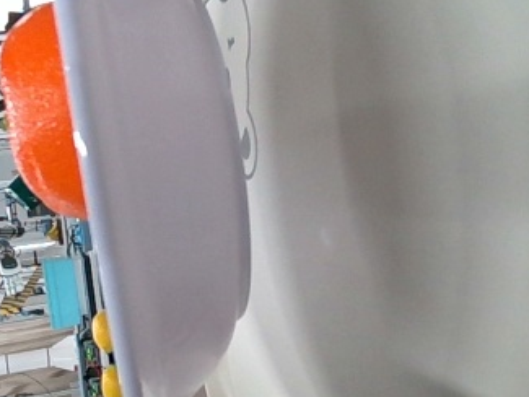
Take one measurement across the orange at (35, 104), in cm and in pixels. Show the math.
True size ≈ 5.7 cm
Edges: (22, 18), (53, 210)
Size in the image = √((53 - 22)² + (210 - 18)²) = 194 px
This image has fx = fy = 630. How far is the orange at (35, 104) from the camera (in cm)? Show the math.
Depth = focal length · true size / size in the image = 630 · 5.7 / 194 = 18.5 cm
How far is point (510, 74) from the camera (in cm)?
13.1
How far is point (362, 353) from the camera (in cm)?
21.5
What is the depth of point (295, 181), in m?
0.251
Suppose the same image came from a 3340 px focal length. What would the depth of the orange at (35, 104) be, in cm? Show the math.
Depth = focal length · true size / size in the image = 3340 · 5.7 / 194 = 98.1 cm
